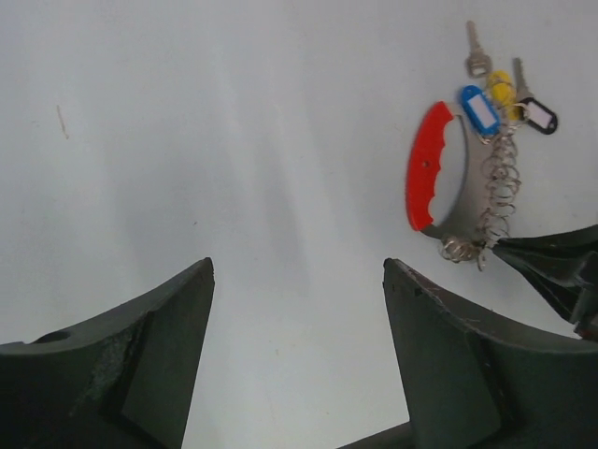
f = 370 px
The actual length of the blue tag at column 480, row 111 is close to 2.0 inches.
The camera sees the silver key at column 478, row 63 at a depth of 13.1 inches.
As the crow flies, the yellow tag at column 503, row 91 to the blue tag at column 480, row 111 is 1.3 inches.
